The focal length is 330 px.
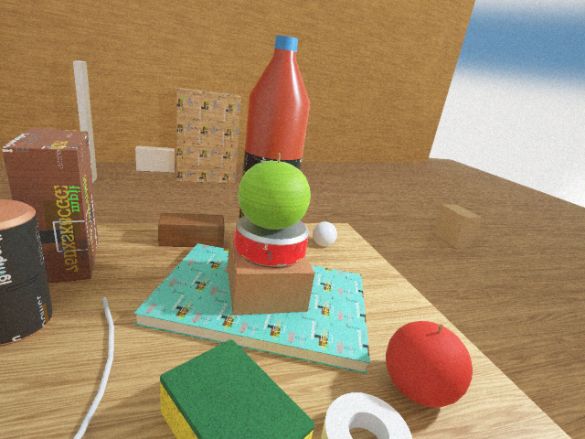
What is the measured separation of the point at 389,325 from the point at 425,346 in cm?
12.4

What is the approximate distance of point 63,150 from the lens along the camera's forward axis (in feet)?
1.144

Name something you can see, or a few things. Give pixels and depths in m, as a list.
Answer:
- book (287,335): 0.350 m
- box (268,285): 0.361 m
- ball (324,233): 0.562 m

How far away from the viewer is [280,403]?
0.247 m

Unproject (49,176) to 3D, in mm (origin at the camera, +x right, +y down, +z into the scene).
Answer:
(-256, -46, 353)

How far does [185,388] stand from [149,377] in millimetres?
72

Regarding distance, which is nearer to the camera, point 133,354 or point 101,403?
point 101,403

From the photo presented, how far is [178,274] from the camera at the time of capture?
0.423 meters

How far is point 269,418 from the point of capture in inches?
9.27

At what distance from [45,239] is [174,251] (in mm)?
163

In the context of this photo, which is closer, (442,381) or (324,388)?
(442,381)

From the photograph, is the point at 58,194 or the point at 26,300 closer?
the point at 26,300

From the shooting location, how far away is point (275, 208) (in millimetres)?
333

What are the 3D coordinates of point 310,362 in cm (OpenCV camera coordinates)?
(1.8, 14.6, 34.0)

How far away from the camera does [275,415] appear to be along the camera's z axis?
0.781 ft

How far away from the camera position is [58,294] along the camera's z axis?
38.1cm

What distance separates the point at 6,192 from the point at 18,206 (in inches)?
97.75

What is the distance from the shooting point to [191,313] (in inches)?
14.21
